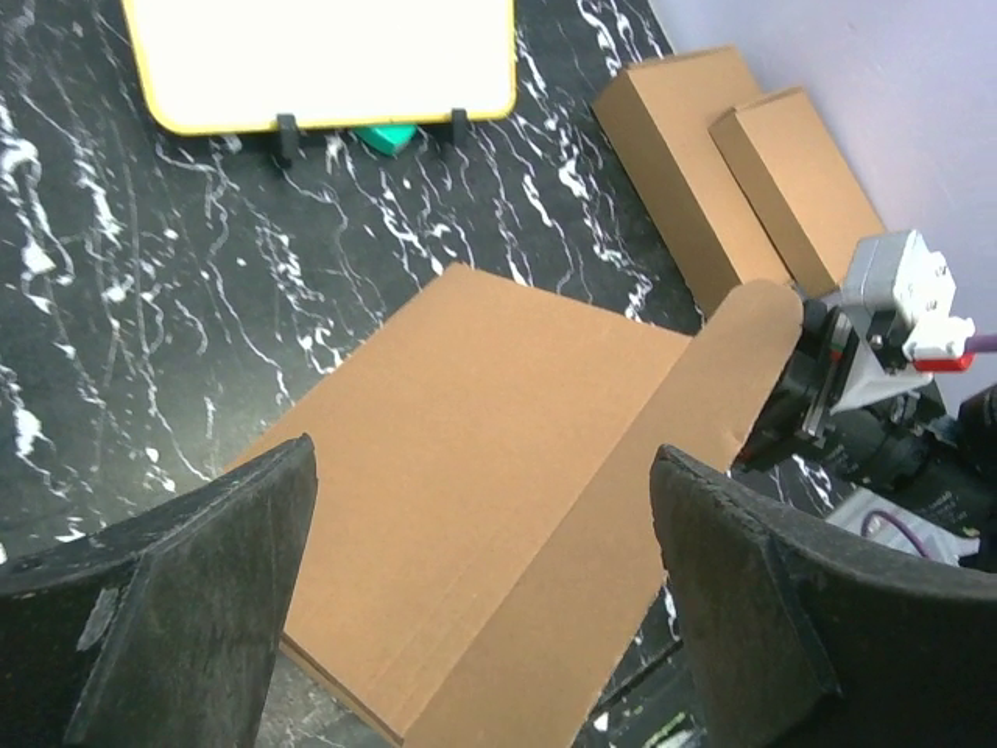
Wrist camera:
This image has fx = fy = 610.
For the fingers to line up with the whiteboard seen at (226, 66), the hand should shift 18.1 cm left.
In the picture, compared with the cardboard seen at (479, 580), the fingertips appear higher.
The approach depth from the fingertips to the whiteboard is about 35.1 cm.
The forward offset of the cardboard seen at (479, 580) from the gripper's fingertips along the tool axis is 1.9 cm.
